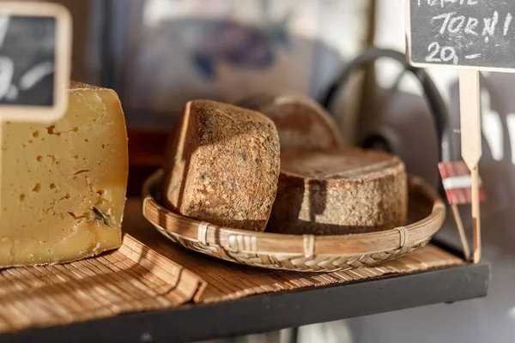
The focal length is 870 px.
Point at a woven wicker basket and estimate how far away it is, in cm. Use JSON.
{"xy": [302, 245], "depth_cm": 81.9}
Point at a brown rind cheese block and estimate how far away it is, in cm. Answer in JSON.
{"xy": [339, 193], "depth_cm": 88.3}
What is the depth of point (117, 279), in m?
0.845
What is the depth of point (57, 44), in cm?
75.6
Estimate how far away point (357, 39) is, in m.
1.204
